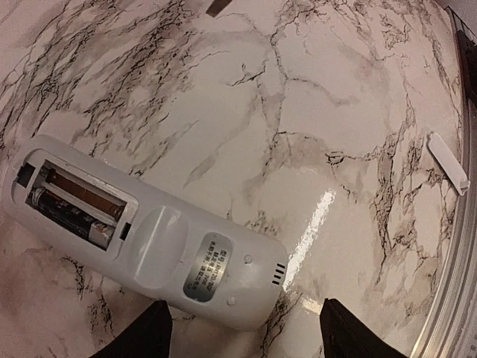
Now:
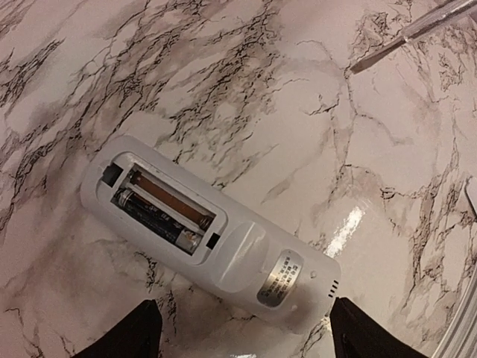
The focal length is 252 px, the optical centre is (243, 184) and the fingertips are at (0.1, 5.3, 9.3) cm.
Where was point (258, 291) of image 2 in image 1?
[184, 285]
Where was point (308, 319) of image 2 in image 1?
[255, 312]
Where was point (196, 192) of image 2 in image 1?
[104, 180]
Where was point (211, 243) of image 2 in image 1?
[124, 234]
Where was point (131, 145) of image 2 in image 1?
[43, 142]
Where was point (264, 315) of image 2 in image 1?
[200, 312]
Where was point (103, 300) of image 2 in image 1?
[39, 314]
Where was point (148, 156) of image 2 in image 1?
[58, 150]
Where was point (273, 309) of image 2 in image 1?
[206, 304]
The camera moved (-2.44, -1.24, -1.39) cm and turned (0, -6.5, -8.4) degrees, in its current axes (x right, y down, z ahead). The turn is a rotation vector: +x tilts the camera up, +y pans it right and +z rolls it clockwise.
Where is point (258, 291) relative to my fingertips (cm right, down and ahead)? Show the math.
Match in image 1: (184, 285)
Lens distortion: too large to triangulate
Depth ≈ 10.5 cm
Right of the camera ≈ 0.7 cm
Down from the camera ≈ 4.8 cm
From the fingertips = (right, down, depth) − fingertips = (0.7, 4.8, 10.5) − (0.1, 5.3, 9.3) = (0.6, -0.5, 1.2) cm
Is that point where the fingertips would close? maybe
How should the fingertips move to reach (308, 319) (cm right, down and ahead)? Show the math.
Match in image 1: (255, 312)
Lens distortion: too large to triangulate
Depth ≈ 10.7 cm
Right of the camera ≈ 3.2 cm
Down from the camera ≈ 6.5 cm
From the fingertips = (right, down, depth) − fingertips = (3.2, 6.5, 10.7) − (0.1, 5.3, 9.3) = (3.1, 1.2, 1.4) cm
Is that point where the fingertips would close? maybe
